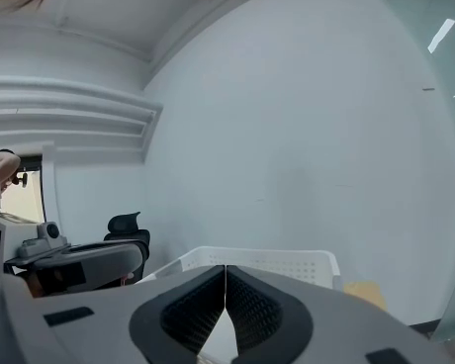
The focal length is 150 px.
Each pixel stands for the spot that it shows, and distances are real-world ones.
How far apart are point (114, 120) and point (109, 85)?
1.623 ft

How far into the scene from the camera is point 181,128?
119.1cm

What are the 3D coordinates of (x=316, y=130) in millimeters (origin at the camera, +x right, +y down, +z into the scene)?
(437, -257, 664)

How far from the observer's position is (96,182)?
1.21 meters

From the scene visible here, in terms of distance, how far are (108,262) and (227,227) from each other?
3.062 ft

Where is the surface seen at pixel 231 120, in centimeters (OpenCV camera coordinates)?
(2.2, -39.8, 92.7)

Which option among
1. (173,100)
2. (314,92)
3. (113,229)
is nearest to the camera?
(314,92)

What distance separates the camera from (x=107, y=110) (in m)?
1.09

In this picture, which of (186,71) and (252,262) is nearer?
(252,262)

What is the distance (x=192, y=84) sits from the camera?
1098 millimetres

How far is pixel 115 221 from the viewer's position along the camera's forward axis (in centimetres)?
105.1

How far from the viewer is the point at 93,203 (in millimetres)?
1161

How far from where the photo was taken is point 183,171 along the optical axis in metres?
1.21

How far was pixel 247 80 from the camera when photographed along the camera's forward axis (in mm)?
839

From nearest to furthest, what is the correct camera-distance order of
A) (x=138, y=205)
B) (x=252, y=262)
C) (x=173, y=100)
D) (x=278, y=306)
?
(x=278, y=306)
(x=252, y=262)
(x=173, y=100)
(x=138, y=205)

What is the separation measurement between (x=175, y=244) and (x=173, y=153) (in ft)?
2.89

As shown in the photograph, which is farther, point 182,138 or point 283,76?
point 182,138

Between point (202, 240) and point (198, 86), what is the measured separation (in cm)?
123.4

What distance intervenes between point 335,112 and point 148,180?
1716 mm

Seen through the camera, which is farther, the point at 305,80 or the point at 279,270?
the point at 305,80

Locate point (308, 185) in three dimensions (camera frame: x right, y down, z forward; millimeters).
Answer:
(412, 14, 700)

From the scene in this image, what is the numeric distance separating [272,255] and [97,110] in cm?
167.6

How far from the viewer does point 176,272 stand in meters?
0.33
